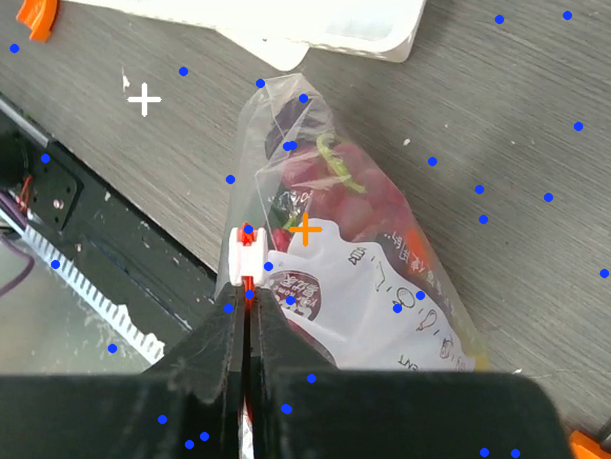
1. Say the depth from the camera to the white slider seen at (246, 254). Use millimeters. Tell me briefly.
129 millimetres.
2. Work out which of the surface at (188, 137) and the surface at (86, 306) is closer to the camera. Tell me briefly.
The surface at (188, 137), I think.
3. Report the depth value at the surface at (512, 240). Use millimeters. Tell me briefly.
336 millimetres, roughly.
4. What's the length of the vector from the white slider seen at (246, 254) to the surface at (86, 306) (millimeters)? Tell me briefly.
My estimate is 439 millimetres.
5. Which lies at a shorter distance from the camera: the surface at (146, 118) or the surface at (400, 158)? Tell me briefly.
the surface at (400, 158)
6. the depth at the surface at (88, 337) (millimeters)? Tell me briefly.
It's 498 millimetres away.
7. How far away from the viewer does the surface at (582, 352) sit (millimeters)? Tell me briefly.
Roughly 330 millimetres from the viewpoint.
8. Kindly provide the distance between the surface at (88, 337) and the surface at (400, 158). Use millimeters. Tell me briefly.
The distance is about 394 millimetres.
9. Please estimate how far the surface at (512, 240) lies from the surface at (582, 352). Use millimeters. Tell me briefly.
They're about 89 millimetres apart.
